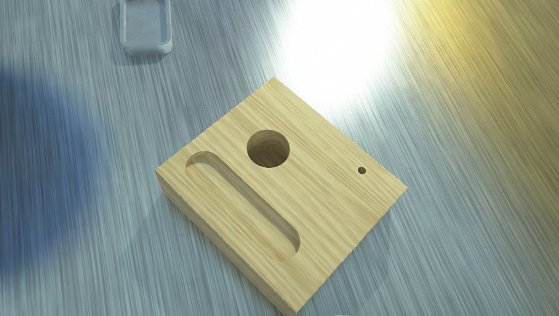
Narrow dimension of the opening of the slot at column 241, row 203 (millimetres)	25
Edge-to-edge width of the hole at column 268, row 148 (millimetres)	30
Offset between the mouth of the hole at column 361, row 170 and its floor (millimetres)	6
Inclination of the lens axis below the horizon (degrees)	63
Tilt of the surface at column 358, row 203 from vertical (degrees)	90
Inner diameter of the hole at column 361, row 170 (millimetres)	6
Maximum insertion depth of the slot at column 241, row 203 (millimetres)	5
